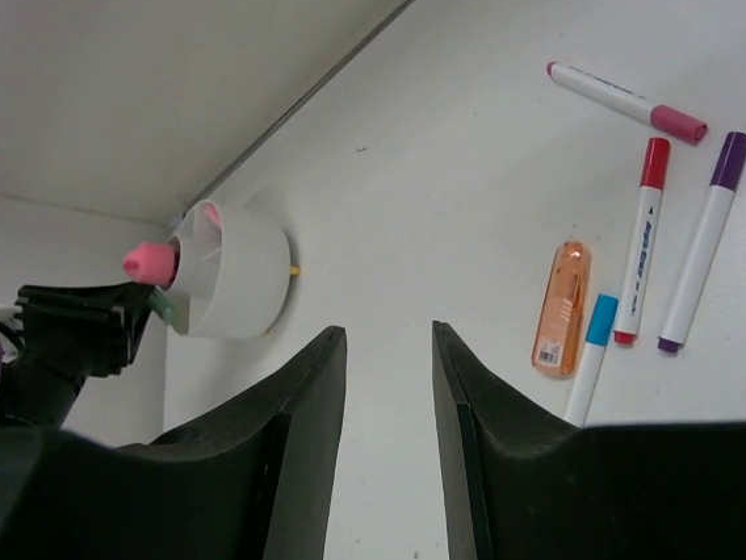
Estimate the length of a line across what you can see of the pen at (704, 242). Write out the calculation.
True size ≈ 12.2 cm
Edge pixels: (668, 351), (741, 133)
Size in pixels = √((741 − 668)² + (351 − 133)²) = 230 px
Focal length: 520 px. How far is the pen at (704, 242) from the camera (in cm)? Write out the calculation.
Depth = focal length × true size ÷ size in pixels = 520 × 12.2 ÷ 230 = 27.6 cm
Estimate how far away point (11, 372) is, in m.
0.406
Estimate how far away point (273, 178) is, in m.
0.662
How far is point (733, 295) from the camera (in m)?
0.267
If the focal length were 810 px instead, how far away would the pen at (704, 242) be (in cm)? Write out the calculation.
Depth = focal length × true size ÷ size in pixels = 810 × 12.2 ÷ 230 = 43.0 cm
